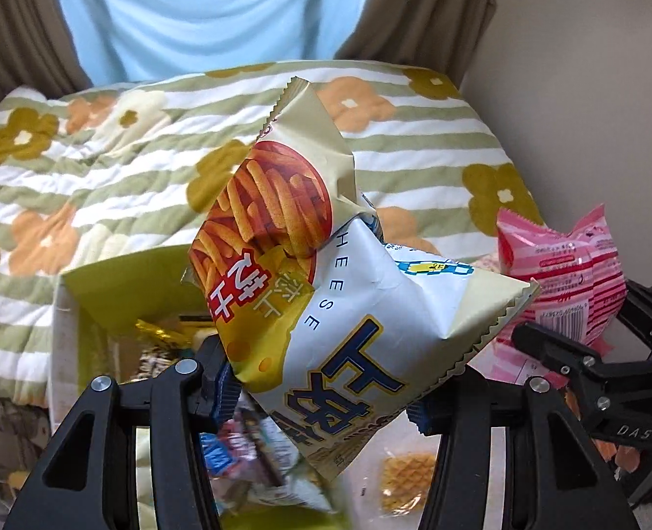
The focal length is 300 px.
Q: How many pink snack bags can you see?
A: There is one pink snack bag.
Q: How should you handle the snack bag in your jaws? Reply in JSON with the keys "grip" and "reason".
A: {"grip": "gentle", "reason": "squeezing hard could burst the bag or crush the snacks inside"}
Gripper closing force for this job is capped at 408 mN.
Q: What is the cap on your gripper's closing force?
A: 408 mN
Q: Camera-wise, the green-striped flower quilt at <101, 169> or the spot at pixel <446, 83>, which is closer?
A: Closer: the green-striped flower quilt at <101, 169>
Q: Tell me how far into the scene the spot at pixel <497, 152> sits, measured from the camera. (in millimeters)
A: That's 846 mm.
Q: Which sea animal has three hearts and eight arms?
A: An octopus
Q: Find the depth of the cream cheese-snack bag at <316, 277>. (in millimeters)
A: Approximately 81 mm.
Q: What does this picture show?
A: A black gripper holds a cream and white snack bag above a box of wrapped items, with a pink snack bag on the right and a flowered, striped quilt behind.
